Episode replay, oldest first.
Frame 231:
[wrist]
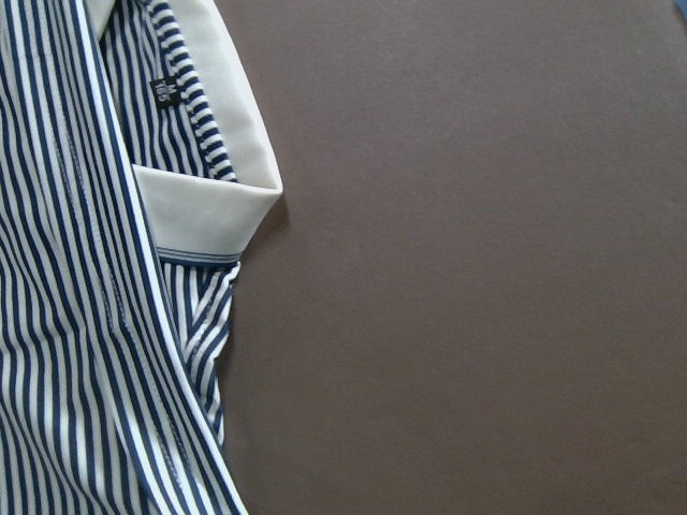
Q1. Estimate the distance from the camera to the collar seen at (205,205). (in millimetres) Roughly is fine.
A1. 220

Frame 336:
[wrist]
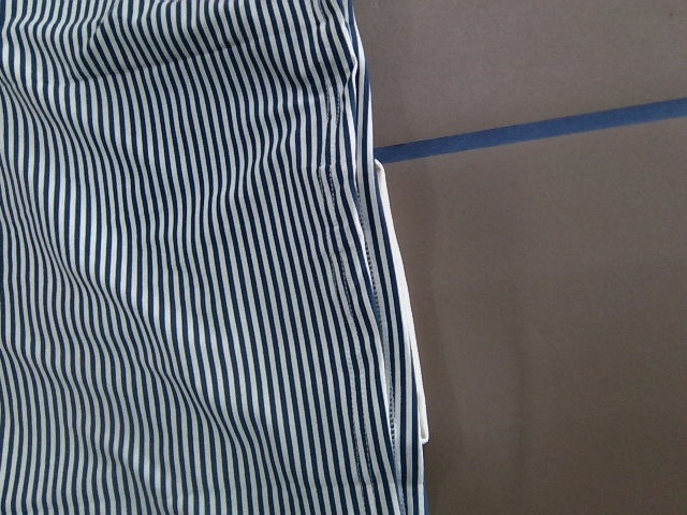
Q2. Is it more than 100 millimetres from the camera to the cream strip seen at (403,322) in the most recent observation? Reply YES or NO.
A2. YES

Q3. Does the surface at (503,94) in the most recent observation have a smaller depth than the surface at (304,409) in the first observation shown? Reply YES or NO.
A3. NO

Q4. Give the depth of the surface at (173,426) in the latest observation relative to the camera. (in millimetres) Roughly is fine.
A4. 288

